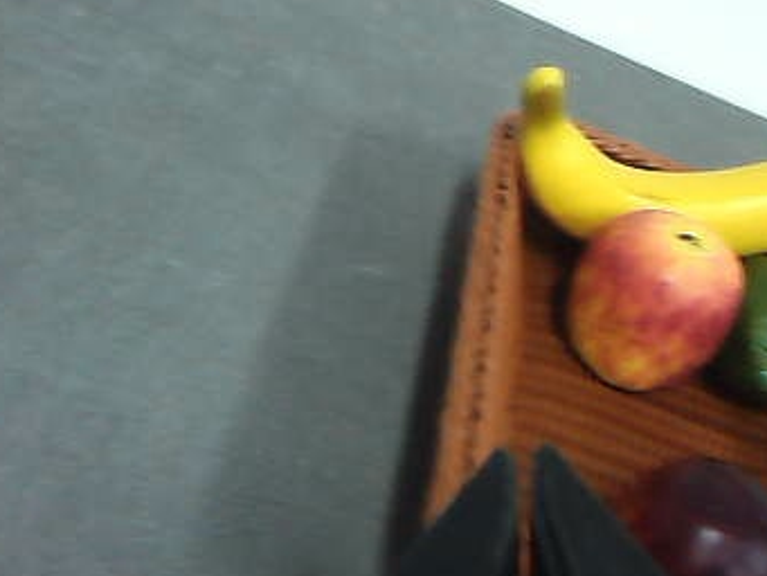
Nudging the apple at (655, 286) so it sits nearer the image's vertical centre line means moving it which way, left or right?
left
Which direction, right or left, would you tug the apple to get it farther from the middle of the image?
right
